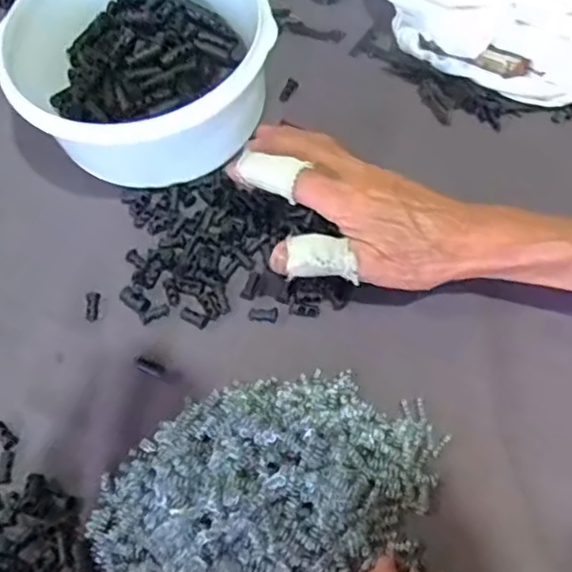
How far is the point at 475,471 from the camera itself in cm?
32.3

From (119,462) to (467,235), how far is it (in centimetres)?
22.1

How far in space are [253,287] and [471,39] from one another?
22.6 centimetres

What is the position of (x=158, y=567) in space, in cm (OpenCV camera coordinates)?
(-6.2, 13.7, 30.4)

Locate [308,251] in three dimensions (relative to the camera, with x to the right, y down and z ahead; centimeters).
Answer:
(1.2, -1.8, 32.5)

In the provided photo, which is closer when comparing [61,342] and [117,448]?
[117,448]

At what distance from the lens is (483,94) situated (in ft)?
1.346

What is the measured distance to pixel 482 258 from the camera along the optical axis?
31.5 centimetres

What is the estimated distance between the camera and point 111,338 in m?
0.368

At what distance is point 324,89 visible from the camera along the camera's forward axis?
430mm

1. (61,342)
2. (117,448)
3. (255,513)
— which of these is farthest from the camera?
(61,342)

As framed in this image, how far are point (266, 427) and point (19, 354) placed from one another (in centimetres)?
16.2

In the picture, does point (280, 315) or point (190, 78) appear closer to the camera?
point (280, 315)

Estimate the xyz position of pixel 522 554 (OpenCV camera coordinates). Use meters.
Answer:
(0.118, 0.134, 0.305)

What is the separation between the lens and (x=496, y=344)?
1.137 ft

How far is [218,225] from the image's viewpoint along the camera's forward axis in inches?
15.30

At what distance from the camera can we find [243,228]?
0.386m

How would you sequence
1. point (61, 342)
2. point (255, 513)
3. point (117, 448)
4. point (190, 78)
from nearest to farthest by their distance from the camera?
1. point (255, 513)
2. point (117, 448)
3. point (61, 342)
4. point (190, 78)

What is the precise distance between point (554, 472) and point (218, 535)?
0.176 m

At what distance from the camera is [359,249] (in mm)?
320

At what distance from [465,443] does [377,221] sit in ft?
0.424

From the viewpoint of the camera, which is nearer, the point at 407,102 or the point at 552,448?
the point at 552,448

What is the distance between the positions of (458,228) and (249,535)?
0.615 feet
